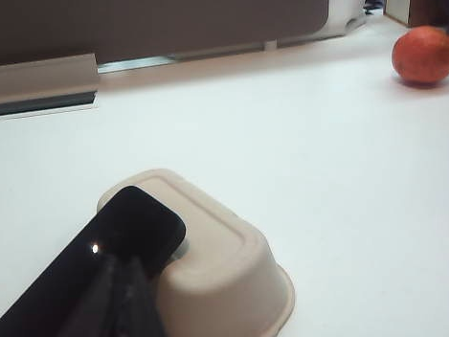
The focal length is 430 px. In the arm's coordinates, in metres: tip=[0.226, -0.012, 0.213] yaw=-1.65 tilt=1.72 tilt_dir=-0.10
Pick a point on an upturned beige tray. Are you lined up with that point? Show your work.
Upturned beige tray: pixel (222, 261)
Spot straight below the gripper: below the picture
Offset right in the picture: about 0.026 m
Offset up in the picture: about 0.167 m
Picture right, in the arm's axes = (cos(yaw), sin(yaw)) = (cos(-1.65), sin(-1.65)) = (-0.079, -0.997)
Picture up, in the arm's axes = (-sin(yaw), cos(yaw)) = (0.997, -0.079)
Move = offset right * picture right + offset up * picture up = 0.026 * (-0.079, -0.997) + 0.167 * (0.997, -0.079) = (0.164, -0.039) m
Goal = tip + move = (0.226, -0.012) + (0.164, -0.039) = (0.390, -0.051) m
Distance to move = sqrt(0.164^2 + (-0.039)^2) = 0.169 m
Lined up (within 0.02 m)? 0.169 >= 0.02, so no
